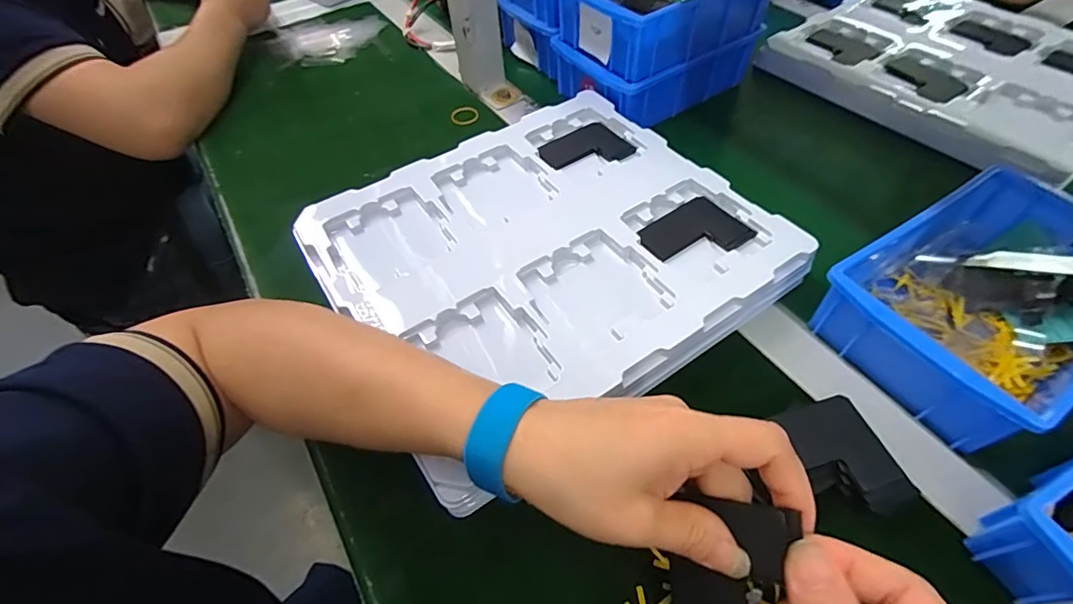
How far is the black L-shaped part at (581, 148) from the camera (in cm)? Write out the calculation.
Edges: (539, 156), (630, 143)
True size ≈ 8.8 cm
Size in the image = √((630 − 539)² + (156 − 143)²) = 92 px
Focal length ≈ 490 px
Depth = focal length × true size ÷ size in the image = 490 × 8.8 ÷ 92 = 46.9 cm
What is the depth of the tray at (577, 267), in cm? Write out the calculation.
Edges: (294, 225), (817, 248)
True size ≈ 42.6 cm
Size in the image = √((817 − 294)² + (248 − 225)²) = 524 px
Depth = focal length × true size ÷ size in the image = 490 × 42.6 ÷ 524 = 39.8 cm
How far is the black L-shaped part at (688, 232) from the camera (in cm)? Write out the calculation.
Edges: (640, 243), (748, 226)
True size ≈ 8.8 cm
Size in the image = √((748 − 640)² + (243 − 226)²) = 109 px
Depth = focal length × true size ÷ size in the image = 490 × 8.8 ÷ 109 = 39.6 cm
